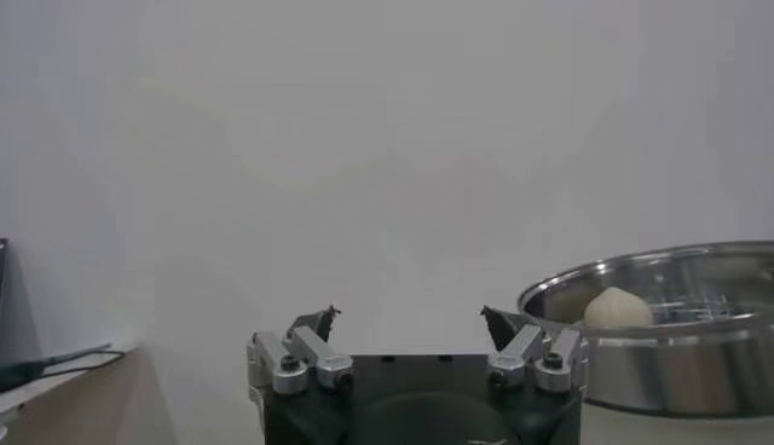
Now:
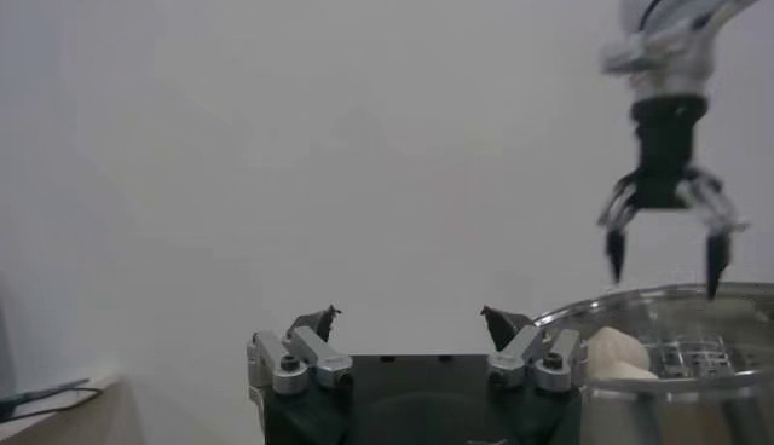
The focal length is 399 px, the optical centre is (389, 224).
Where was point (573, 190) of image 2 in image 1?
[582, 157]
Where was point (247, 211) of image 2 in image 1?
[258, 180]
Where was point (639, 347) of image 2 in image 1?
[643, 307]
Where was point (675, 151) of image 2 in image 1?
moved
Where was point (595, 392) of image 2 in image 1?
[599, 340]
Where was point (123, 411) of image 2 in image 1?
[145, 374]
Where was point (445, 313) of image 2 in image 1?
[453, 279]
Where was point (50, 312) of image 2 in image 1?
[71, 280]
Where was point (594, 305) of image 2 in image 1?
[601, 267]
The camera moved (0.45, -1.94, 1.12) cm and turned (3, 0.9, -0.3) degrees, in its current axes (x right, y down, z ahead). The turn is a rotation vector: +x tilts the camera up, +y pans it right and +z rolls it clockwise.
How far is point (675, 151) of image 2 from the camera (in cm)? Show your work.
Same point in image 1: it moved, so can't triangulate
Depth by eye ≈ 37.8 cm
